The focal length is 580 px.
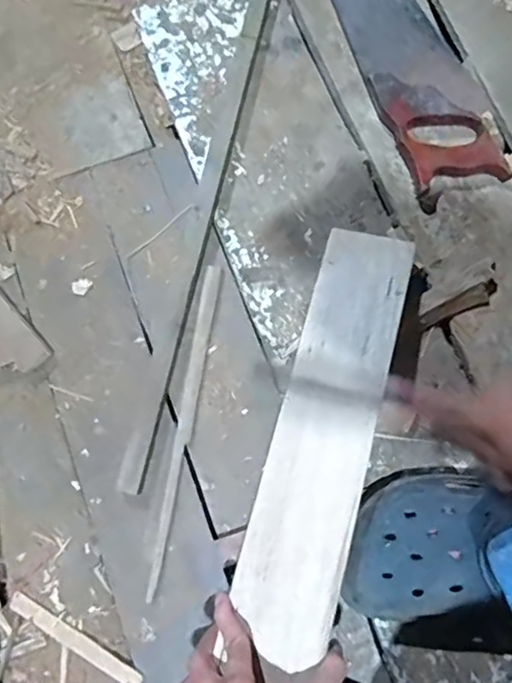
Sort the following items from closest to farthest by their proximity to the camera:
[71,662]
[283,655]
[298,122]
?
[283,655]
[71,662]
[298,122]

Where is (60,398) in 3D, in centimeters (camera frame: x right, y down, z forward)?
(-19.5, 5.6, 58.5)

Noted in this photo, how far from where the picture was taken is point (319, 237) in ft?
1.984

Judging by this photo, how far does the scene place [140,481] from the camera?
1.809ft

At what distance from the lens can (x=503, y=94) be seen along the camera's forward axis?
0.627 meters

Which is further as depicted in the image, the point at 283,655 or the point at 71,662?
the point at 71,662

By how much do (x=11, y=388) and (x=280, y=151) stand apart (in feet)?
1.226

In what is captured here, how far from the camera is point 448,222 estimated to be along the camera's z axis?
23.57 inches

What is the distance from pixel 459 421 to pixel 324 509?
0.132 metres

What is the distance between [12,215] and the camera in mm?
625

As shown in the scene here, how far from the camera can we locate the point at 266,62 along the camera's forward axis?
25.66 inches

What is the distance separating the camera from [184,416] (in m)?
0.574

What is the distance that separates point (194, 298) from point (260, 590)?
0.930 feet

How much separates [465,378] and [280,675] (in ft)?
1.025

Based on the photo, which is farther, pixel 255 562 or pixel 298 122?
pixel 298 122

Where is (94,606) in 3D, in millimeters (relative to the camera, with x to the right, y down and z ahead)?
(-149, 244, 544)

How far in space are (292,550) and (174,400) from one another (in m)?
0.188

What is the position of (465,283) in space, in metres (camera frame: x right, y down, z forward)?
(0.209, -0.057, 0.571)

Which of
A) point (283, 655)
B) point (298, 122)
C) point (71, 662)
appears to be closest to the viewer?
point (283, 655)

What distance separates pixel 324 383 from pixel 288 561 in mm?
149

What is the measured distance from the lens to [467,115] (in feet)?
1.971

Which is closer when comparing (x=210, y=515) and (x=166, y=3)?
(x=210, y=515)

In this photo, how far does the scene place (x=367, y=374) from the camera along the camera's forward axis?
20.15 inches
